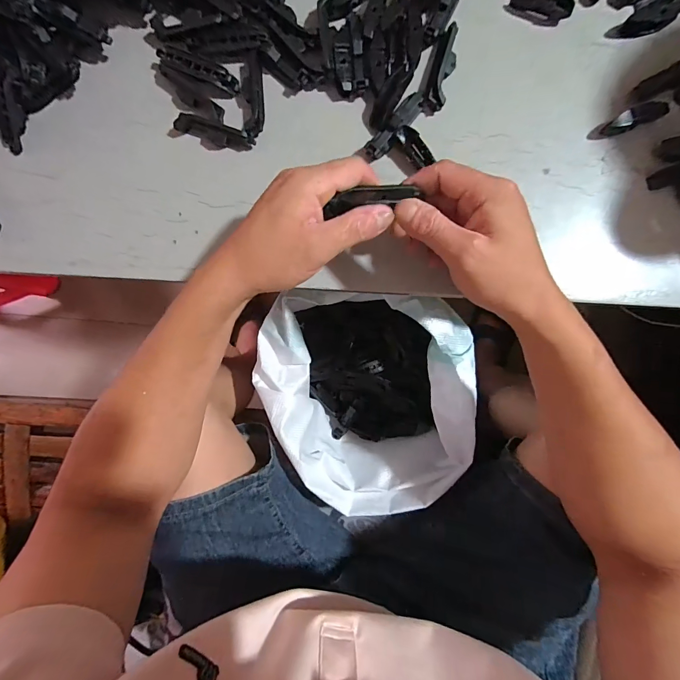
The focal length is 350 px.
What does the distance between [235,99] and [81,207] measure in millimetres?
185

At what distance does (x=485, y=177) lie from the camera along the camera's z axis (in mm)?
241

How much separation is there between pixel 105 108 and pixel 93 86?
0.075 feet

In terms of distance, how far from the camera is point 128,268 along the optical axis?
0.345 metres

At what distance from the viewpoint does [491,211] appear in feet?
0.778

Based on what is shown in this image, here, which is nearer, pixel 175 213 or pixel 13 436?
pixel 175 213

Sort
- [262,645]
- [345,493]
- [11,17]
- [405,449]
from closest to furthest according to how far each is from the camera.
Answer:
[262,645], [11,17], [345,493], [405,449]

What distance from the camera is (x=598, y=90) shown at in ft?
1.047

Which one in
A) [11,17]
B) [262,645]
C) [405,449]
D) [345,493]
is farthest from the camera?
[405,449]

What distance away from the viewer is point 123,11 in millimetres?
327

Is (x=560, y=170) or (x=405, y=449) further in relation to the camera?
(x=405, y=449)

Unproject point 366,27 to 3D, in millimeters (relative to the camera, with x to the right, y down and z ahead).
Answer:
(24, -278, 316)

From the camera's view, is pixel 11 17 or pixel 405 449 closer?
pixel 11 17

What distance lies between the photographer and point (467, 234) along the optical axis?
0.776 feet

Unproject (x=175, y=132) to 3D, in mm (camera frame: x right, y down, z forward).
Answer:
(-159, -199, 341)

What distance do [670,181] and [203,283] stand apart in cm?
40.8

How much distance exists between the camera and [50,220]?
349mm

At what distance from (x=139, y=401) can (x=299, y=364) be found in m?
0.205

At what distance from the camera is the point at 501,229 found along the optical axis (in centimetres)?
23.8

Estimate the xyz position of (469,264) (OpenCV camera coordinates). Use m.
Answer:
(0.087, -0.051, 0.238)

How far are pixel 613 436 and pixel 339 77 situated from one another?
37.5 cm

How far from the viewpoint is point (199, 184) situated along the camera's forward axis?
13.68 inches
